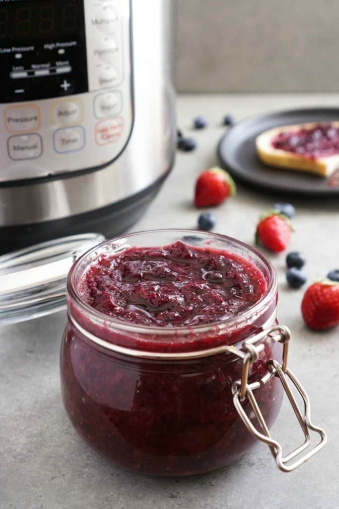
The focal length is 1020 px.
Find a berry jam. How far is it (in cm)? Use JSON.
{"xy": [172, 388], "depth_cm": 44.5}
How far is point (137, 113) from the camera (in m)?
0.638
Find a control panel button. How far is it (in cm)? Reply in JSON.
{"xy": [22, 119], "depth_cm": 58.3}
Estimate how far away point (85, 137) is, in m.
0.609
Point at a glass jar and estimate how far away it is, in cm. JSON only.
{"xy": [172, 374], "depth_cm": 44.6}
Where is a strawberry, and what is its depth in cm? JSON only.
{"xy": [213, 187], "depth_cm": 77.8}
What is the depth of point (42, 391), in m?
0.544
